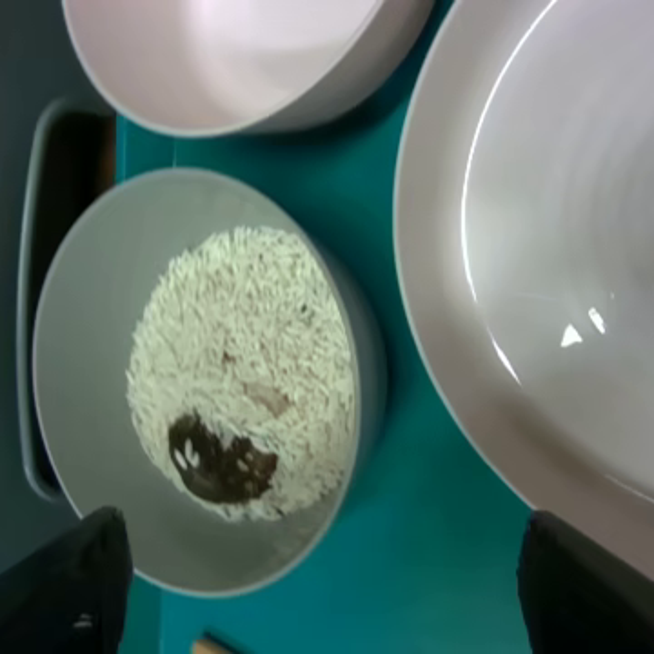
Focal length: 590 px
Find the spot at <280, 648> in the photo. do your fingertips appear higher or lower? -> higher
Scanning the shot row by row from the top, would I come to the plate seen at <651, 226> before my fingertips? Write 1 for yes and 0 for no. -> 1
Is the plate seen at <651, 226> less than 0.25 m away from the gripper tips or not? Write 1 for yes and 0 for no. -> 1
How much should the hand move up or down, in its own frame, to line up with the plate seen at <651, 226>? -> 0.032 m up
